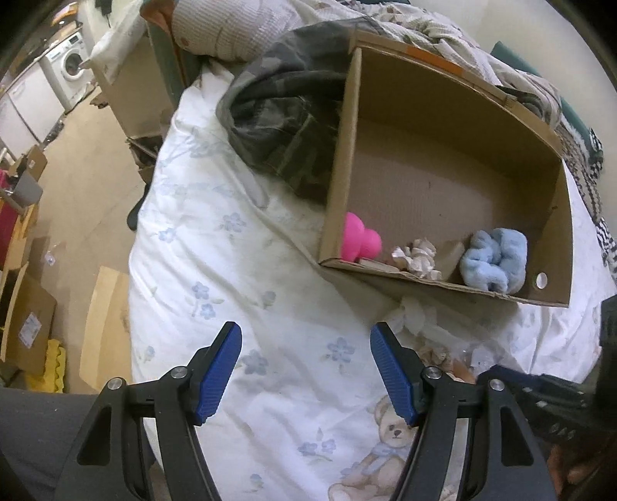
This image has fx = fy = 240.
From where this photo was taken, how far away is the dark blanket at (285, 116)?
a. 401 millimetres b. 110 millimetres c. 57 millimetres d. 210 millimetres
d
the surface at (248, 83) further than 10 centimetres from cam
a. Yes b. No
a
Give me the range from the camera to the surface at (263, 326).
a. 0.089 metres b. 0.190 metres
b
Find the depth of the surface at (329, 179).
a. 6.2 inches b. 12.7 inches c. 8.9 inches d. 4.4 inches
c
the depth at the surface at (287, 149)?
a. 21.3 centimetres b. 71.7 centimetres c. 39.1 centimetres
a
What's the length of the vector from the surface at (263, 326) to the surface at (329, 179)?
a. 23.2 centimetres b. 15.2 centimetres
b
